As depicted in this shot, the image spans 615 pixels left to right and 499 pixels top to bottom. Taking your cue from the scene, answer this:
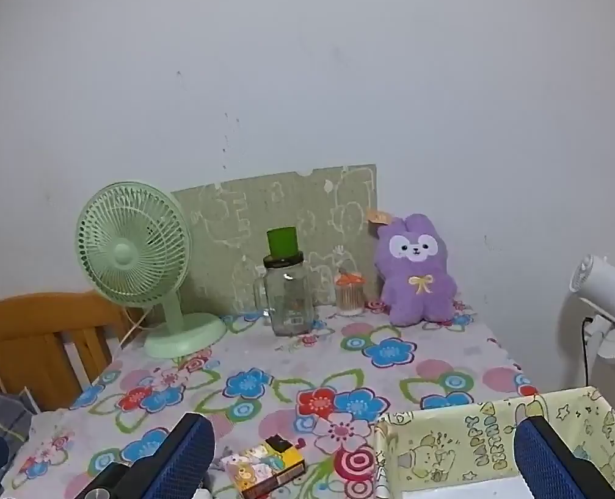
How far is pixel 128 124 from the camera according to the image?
744 mm

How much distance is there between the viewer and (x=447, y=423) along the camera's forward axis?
25.3 centimetres

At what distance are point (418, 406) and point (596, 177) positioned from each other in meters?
0.712

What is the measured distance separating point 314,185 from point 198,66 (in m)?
0.369

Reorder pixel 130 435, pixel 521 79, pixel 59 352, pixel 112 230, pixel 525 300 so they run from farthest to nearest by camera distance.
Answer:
1. pixel 59 352
2. pixel 525 300
3. pixel 521 79
4. pixel 112 230
5. pixel 130 435

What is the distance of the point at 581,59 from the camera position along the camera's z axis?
62.6 centimetres

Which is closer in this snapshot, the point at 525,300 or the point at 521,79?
the point at 521,79

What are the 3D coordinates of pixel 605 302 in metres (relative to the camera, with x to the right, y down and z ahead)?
(0.588, 0.082, 0.572)

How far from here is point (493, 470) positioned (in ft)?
0.830

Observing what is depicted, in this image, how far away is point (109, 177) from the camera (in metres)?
0.772

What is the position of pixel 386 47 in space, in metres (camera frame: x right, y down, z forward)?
(0.143, -0.419, 0.679)

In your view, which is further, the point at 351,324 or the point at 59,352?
the point at 59,352

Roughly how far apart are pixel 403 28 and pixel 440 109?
0.632ft

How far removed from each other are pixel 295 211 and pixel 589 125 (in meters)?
0.704

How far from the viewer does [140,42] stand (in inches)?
27.56

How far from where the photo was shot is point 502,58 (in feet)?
2.152

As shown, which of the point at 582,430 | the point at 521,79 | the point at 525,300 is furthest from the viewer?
the point at 525,300

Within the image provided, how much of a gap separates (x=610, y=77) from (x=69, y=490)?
1.275 meters

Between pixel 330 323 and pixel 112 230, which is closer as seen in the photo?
pixel 112 230

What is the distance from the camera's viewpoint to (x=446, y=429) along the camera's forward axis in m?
0.254

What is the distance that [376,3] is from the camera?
0.657 meters

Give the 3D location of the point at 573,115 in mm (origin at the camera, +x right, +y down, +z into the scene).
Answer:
(579, -338, 662)

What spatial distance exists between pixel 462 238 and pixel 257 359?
48.1 centimetres
